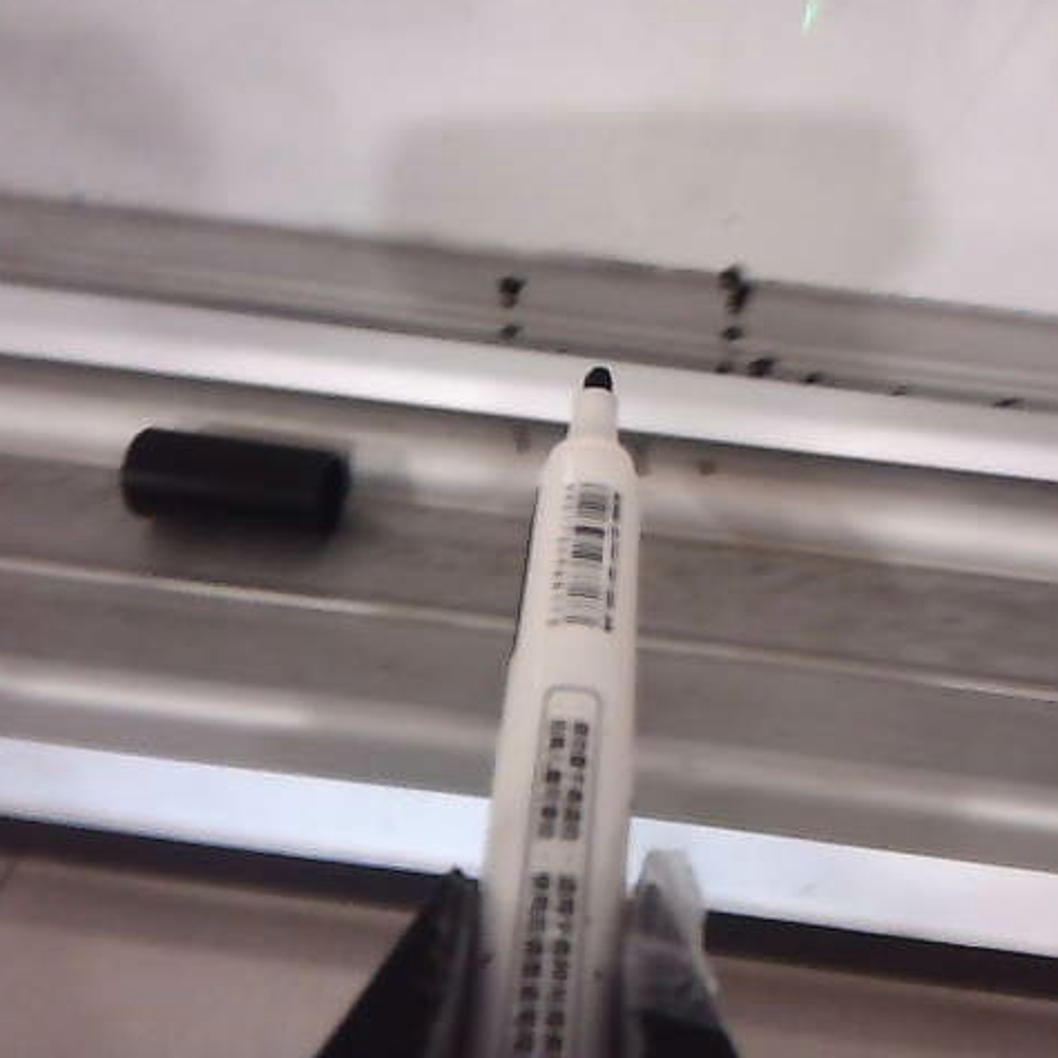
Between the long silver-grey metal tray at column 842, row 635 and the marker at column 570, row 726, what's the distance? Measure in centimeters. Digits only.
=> 7
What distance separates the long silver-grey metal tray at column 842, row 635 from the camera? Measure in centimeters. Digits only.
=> 16
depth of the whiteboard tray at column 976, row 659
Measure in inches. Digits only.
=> 6
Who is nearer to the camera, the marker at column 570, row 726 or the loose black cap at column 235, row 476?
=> marker
